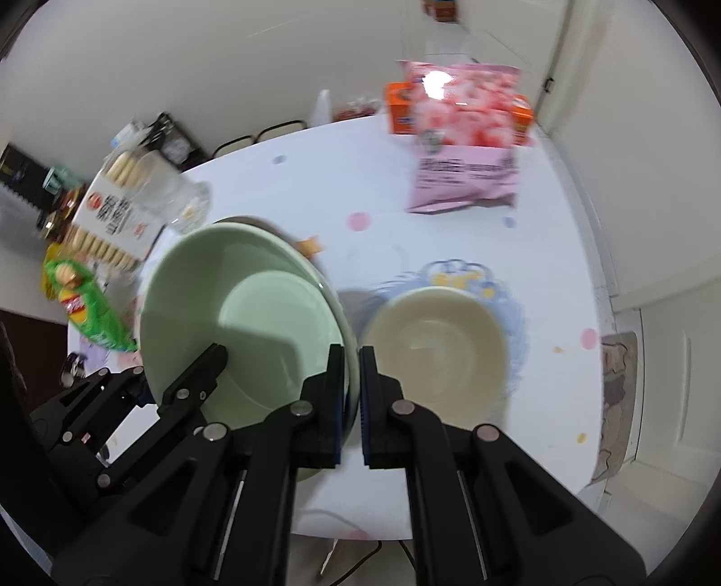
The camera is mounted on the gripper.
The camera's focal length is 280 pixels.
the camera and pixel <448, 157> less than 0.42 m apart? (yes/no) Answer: yes
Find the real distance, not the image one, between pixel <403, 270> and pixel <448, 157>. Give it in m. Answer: 0.124
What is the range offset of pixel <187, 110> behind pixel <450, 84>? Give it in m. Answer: 0.563
